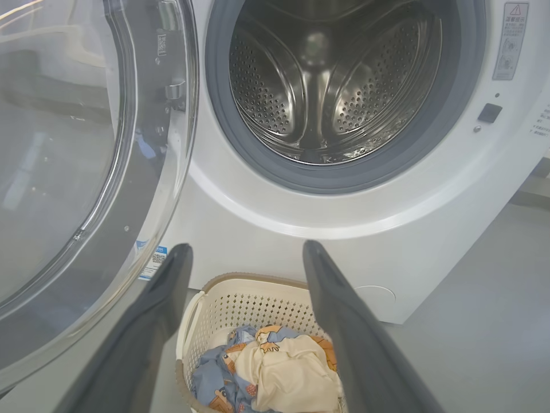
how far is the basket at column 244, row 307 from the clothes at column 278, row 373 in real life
Approximately 13.1 cm
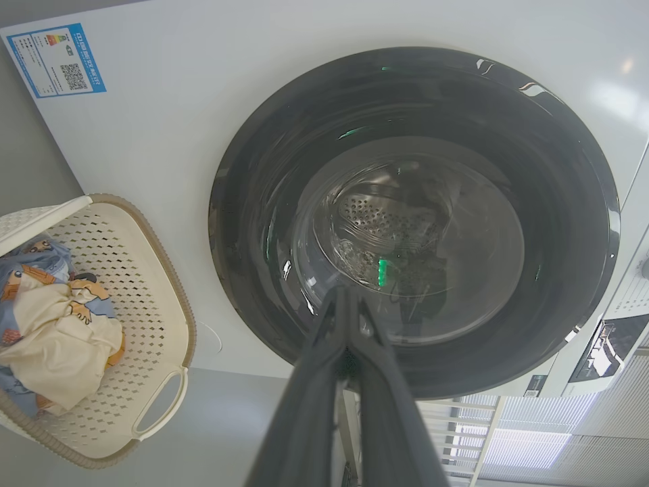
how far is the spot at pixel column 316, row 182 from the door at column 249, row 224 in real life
Approximately 9.0 cm
